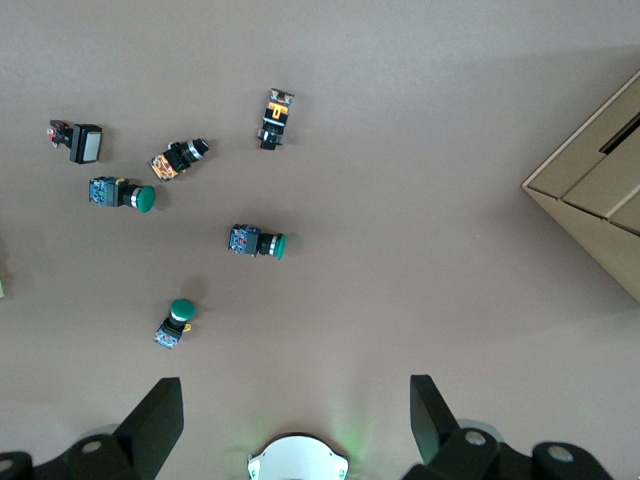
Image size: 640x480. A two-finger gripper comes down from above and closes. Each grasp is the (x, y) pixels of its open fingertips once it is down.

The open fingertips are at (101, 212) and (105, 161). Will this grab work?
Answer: Yes

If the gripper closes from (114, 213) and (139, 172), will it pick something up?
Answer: Yes

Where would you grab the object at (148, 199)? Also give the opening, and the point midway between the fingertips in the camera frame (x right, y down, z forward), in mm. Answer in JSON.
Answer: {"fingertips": [[125, 210], [126, 171]], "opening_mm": 57, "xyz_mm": [-279, -72, 547]}

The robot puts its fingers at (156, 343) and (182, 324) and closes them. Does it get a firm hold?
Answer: No

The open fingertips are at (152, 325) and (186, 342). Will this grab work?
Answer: Yes

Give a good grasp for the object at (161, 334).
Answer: [[161, 312], [196, 330]]

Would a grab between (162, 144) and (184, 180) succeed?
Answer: Yes

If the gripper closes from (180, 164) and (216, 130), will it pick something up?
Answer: No

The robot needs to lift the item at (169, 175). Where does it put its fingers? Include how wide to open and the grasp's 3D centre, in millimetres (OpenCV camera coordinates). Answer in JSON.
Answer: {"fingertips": [[168, 136], [195, 172]], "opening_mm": 59, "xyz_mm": [-193, -119, 530]}

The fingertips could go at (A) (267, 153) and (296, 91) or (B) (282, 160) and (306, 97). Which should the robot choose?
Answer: A

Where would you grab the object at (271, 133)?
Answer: [[258, 115], [294, 125]]

